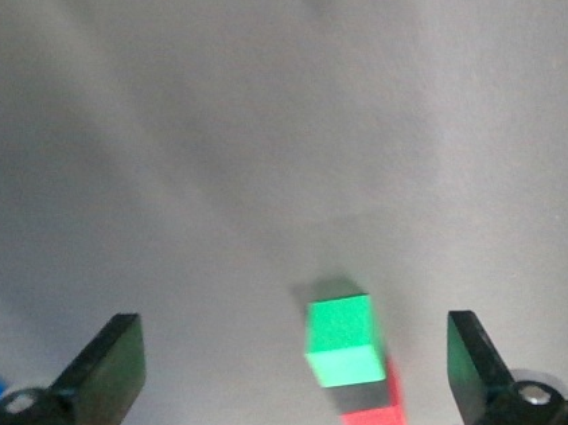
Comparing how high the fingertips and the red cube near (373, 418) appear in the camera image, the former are higher.
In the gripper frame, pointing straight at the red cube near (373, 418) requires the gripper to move down.
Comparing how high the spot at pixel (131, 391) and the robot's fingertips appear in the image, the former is lower.
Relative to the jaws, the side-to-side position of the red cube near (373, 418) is 39 millimetres right.
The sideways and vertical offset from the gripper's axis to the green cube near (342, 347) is 17 millimetres right and 51 millimetres down.
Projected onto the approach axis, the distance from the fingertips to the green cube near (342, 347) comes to 105 millimetres.
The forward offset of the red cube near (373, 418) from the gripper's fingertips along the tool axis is 174 millimetres.
